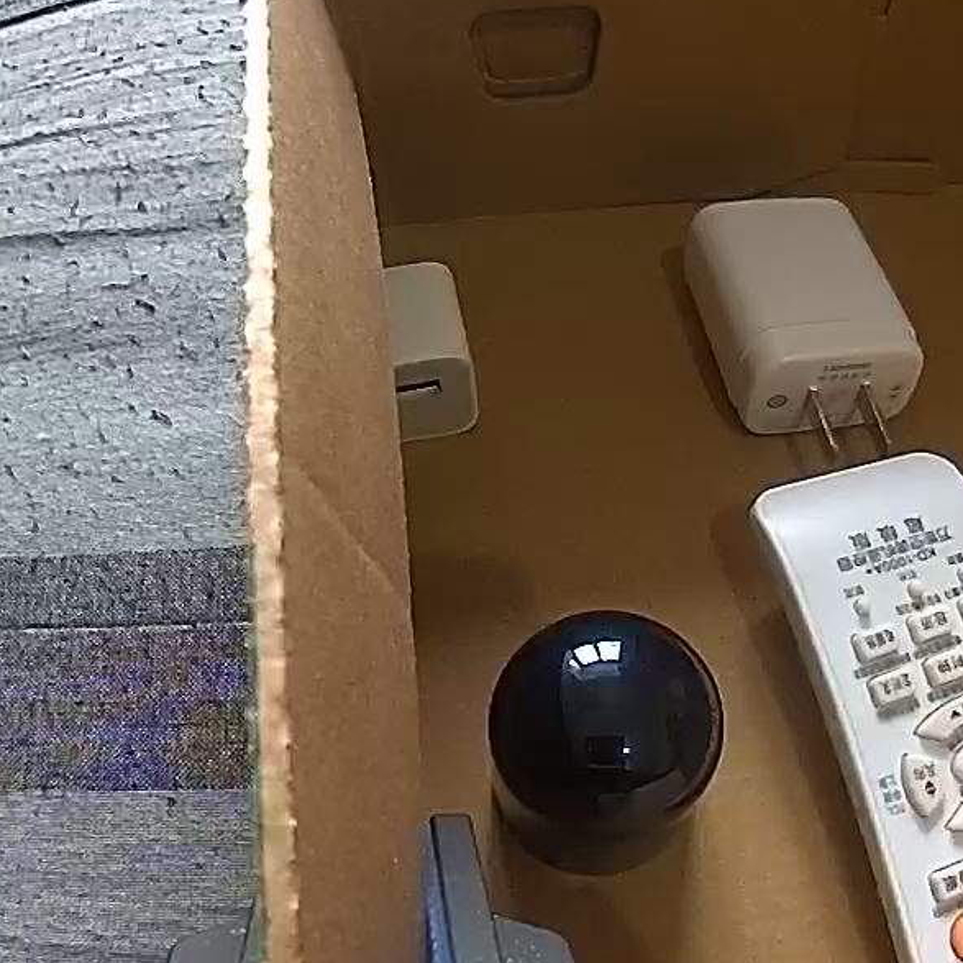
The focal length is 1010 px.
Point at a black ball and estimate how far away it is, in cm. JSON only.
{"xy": [601, 716], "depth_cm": 14.6}
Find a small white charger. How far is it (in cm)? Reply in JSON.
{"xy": [801, 309], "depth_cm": 19.4}
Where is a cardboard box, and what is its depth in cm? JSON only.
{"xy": [819, 35], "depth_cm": 20.2}
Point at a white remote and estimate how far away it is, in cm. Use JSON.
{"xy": [911, 619], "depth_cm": 16.2}
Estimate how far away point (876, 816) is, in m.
0.15
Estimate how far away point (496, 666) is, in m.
0.19
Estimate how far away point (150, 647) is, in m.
0.20
